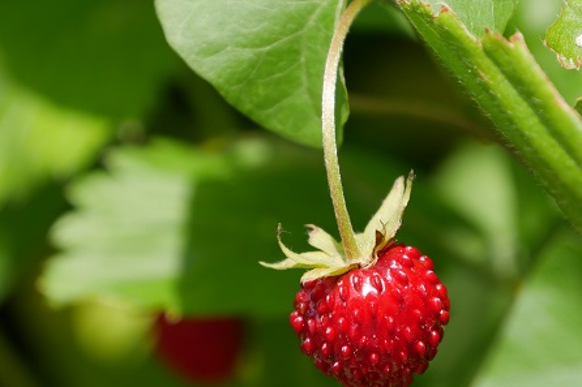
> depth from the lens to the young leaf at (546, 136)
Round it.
Roughly 12 centimeters from the viewpoint.
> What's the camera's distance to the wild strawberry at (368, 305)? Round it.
12 centimeters.
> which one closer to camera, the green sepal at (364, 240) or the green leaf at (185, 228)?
That would be the green sepal.
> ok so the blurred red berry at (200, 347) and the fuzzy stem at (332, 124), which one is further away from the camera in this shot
The blurred red berry is deeper.
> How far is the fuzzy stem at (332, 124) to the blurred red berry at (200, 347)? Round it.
7 centimeters
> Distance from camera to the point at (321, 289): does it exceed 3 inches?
Yes
